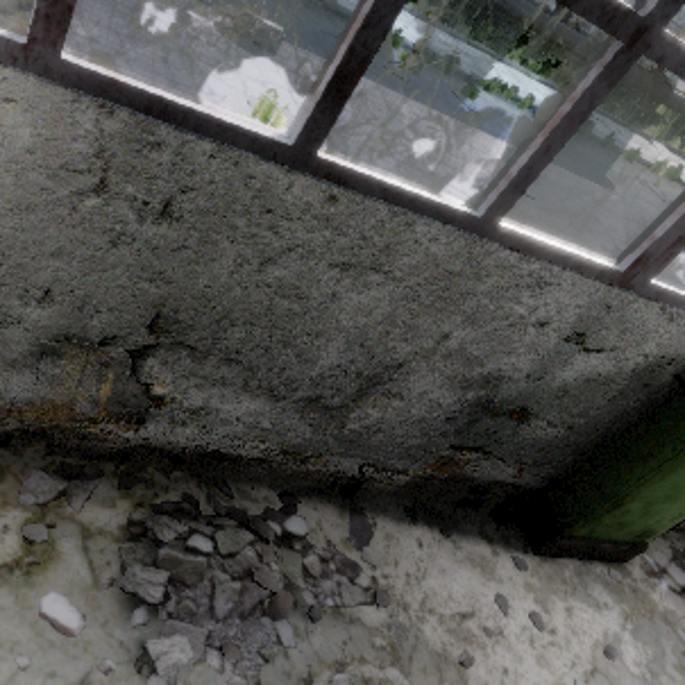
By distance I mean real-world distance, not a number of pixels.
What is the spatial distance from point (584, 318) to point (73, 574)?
3.93 m

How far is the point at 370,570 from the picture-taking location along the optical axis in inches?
230

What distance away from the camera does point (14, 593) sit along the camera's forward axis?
4.03 metres

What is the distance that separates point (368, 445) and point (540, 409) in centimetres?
146

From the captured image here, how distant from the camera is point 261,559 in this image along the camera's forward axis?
16.5ft

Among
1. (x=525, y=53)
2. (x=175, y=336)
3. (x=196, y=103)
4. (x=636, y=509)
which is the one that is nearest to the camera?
(x=196, y=103)

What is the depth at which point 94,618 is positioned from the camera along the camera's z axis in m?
4.20

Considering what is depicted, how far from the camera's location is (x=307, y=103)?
377cm

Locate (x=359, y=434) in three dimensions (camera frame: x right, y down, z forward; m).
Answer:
(0.11, 0.75, 5.76)

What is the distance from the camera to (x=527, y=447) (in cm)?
663

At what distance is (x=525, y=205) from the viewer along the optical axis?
15316 mm

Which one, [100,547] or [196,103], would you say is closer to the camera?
[196,103]

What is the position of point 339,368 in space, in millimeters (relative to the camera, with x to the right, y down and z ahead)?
(-51, 208, 5102)

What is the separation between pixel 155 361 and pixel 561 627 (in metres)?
4.56

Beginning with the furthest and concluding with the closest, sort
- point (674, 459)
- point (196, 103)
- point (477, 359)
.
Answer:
point (674, 459) → point (477, 359) → point (196, 103)

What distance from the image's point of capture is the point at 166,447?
5196 millimetres

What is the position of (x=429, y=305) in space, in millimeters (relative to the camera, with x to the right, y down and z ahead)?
(532, -209, 4905)

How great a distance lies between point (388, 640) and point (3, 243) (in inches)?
155

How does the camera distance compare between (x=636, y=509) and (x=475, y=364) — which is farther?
(x=636, y=509)

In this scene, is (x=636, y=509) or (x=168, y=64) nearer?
(x=636, y=509)

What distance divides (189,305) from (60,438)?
146 cm

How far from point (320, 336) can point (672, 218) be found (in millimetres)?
2346

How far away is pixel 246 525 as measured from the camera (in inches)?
211
